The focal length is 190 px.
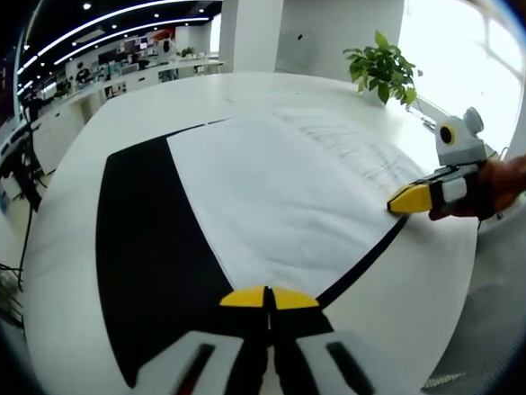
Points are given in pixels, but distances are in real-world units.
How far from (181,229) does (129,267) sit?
6.0cm

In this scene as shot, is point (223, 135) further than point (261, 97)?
No

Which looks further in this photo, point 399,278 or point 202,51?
point 202,51

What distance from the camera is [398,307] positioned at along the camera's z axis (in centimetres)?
10.7

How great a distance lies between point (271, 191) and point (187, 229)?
88 millimetres

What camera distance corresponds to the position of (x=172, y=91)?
543 mm

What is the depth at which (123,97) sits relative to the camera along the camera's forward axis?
0.572 m

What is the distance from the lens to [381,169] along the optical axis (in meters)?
0.233

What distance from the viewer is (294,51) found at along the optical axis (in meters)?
2.582

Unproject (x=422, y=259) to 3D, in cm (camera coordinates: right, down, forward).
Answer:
(16.8, 6.5, 13.9)

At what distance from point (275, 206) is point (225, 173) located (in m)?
0.071

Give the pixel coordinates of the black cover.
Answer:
[149, 255]

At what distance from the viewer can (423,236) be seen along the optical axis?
16.2 cm

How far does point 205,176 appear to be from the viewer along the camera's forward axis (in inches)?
7.94

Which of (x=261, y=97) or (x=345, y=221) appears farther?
(x=261, y=97)

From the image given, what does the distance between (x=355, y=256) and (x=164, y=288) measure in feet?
0.503

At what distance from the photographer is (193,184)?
0.193m

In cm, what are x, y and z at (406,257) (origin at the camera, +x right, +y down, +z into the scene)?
(14.4, 6.0, 14.2)
